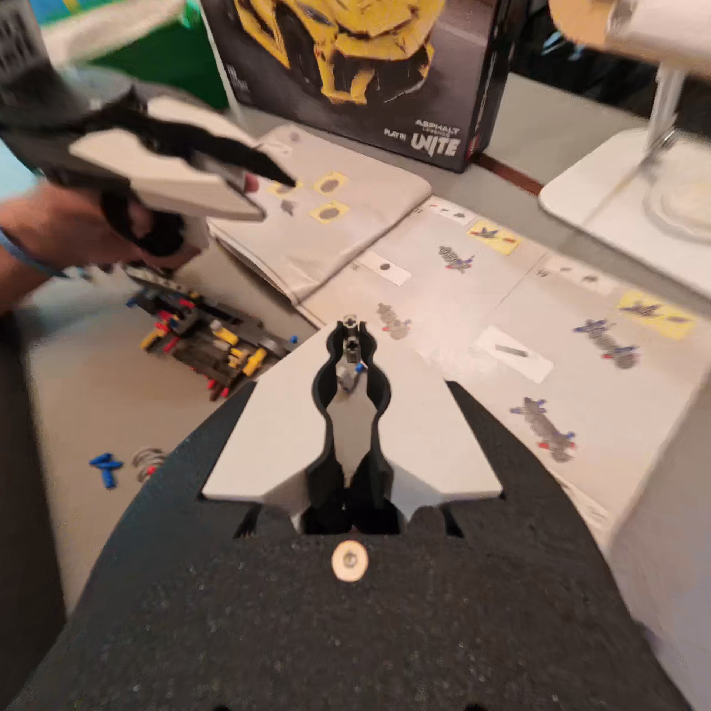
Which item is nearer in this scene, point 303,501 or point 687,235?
point 303,501

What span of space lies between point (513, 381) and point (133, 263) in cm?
38.5

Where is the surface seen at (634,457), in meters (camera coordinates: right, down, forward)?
(0.172, 0.063, 0.184)

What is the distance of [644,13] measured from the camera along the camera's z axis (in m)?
0.164

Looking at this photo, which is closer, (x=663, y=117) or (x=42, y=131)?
(x=42, y=131)

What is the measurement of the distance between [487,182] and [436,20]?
0.455 feet

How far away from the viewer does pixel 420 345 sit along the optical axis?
238mm

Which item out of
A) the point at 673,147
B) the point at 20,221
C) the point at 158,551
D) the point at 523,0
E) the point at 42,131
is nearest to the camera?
the point at 158,551

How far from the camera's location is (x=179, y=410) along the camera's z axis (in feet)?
0.799

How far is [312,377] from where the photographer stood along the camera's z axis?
0.318 feet

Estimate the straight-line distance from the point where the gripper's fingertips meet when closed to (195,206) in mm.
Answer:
104

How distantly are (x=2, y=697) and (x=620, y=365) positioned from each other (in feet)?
1.362

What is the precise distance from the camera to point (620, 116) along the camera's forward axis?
341 mm

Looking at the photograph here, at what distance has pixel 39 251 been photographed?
9.19 inches

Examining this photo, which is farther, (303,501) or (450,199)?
(450,199)

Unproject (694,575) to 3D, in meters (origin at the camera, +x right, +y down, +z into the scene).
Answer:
(0.179, 0.116, 0.157)

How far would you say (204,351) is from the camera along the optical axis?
25.9cm

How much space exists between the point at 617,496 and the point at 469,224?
0.241 m

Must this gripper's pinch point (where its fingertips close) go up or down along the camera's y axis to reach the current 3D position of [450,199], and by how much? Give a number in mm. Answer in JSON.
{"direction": "up", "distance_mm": 150}

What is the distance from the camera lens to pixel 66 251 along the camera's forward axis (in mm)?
236

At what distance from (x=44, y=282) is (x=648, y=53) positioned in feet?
1.558

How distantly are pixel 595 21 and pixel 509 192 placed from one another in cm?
12.5

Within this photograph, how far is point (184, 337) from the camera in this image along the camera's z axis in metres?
0.269

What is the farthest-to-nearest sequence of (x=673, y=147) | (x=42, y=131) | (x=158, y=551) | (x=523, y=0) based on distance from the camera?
(x=673, y=147)
(x=523, y=0)
(x=42, y=131)
(x=158, y=551)

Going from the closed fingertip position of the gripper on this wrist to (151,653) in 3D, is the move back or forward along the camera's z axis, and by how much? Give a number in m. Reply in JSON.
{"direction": "back", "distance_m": 0.112}

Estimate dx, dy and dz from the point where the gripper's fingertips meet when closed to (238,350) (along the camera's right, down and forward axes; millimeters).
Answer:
(-98, 11, 100)

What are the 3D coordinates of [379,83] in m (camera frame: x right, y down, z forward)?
(0.025, -0.283, 0.311)
